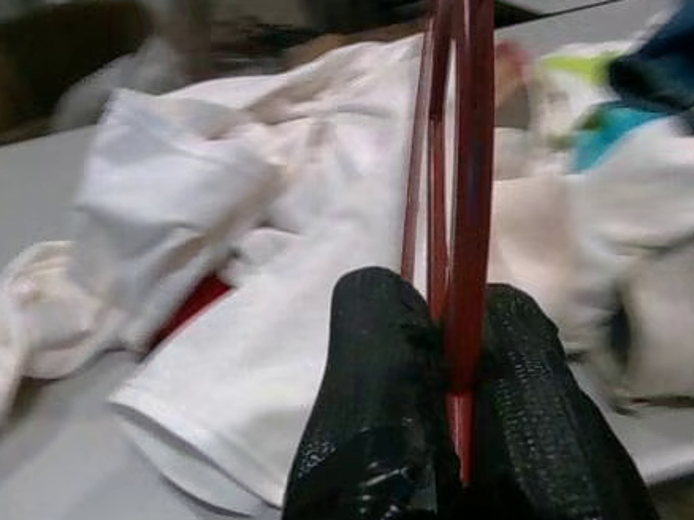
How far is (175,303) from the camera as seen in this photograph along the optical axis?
351mm

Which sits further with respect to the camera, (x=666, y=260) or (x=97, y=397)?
(x=97, y=397)

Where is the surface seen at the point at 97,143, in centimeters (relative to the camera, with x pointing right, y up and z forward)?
(-13.7, 6.4, 36.3)

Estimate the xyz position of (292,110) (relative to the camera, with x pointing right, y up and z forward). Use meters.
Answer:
(-0.034, 0.091, 0.396)

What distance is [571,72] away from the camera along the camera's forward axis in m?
0.496

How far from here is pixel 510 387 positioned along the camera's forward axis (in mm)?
68

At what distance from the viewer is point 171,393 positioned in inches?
10.77

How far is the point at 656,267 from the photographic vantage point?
25.6 cm

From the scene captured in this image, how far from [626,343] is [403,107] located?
0.173 metres

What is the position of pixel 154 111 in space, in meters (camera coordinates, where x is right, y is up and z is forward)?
(-0.105, 0.081, 0.359)

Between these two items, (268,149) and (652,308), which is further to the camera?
(268,149)

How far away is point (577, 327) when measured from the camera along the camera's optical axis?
0.264 m

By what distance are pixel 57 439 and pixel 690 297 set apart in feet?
0.987

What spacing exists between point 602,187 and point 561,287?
48 millimetres

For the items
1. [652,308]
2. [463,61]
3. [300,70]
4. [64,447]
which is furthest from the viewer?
[300,70]

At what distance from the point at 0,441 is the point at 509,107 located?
0.313 m

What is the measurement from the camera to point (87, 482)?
0.996ft

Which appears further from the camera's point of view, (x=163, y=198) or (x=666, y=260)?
(x=163, y=198)

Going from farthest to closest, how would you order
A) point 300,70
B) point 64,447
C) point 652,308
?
1. point 300,70
2. point 64,447
3. point 652,308

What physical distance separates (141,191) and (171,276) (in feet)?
0.156

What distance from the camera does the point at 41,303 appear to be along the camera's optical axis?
376mm

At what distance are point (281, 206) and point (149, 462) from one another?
0.144 m

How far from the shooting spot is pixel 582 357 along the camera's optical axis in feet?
0.912
